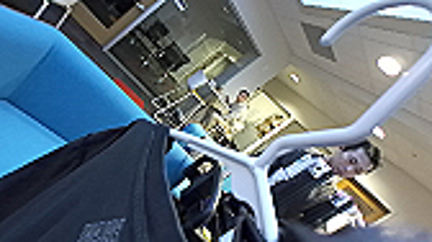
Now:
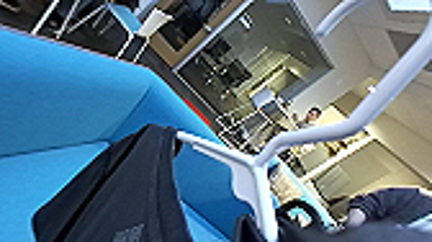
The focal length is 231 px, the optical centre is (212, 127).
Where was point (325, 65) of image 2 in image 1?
[253, 52]
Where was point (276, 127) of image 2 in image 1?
[209, 109]
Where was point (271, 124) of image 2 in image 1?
[204, 106]
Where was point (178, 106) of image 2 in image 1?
[93, 77]
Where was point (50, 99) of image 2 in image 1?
out of view
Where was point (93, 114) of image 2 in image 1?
out of view
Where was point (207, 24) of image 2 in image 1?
[139, 2]
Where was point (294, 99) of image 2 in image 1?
[227, 83]
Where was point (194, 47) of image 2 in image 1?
[126, 25]
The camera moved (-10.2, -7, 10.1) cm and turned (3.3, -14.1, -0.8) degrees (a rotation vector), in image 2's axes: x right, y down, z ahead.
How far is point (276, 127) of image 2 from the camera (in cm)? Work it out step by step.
Match in image 1: (209, 109)
Lens distortion: small
Corrected for the turn = (209, 109) rotated by (-3.3, 14.1, 0.8) degrees = (267, 122)
Parallax in x = 267 − 276 = -9 px, too small to triangulate
Depth ≈ 356.1 cm
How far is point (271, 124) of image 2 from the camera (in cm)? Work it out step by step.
Match in image 1: (204, 106)
Lens distortion: small
Corrected for the turn = (204, 106) rotated by (-3.3, 14.1, 0.8) degrees = (262, 119)
Parallax in x = 262 − 271 = -9 px, too small to triangulate
Depth ≈ 359.9 cm
